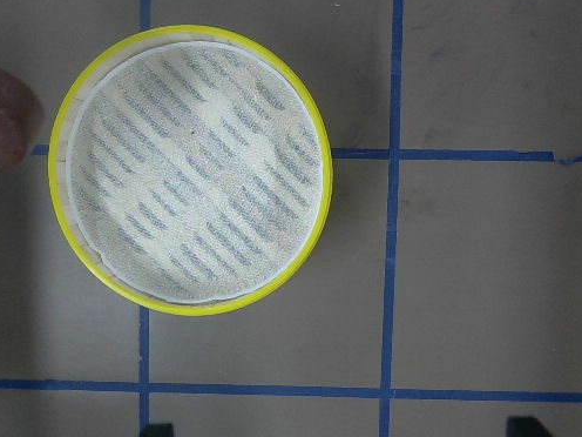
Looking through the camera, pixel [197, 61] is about 43.9 centimetres away.
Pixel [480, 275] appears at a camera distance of 53.1 centimetres.
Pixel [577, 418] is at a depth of 53.6 centimetres.
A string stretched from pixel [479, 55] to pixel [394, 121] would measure 10.1 centimetres.
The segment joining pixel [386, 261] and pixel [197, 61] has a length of 25.7 centimetres.
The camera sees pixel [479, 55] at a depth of 51.7 centimetres.
